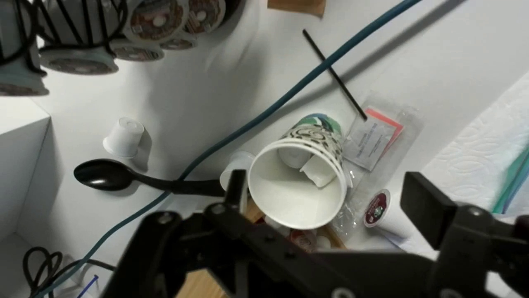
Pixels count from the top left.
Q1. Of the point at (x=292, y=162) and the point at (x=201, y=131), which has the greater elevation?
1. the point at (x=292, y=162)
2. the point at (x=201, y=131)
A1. 1

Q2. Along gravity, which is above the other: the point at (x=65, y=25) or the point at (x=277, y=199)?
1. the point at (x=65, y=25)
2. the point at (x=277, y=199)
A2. 1

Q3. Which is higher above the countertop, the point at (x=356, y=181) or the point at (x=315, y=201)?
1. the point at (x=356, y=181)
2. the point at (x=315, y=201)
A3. 2

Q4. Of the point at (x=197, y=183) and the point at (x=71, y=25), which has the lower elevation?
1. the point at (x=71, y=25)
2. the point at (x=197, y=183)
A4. 2

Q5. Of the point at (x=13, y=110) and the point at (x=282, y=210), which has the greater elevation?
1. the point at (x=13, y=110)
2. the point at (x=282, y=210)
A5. 2

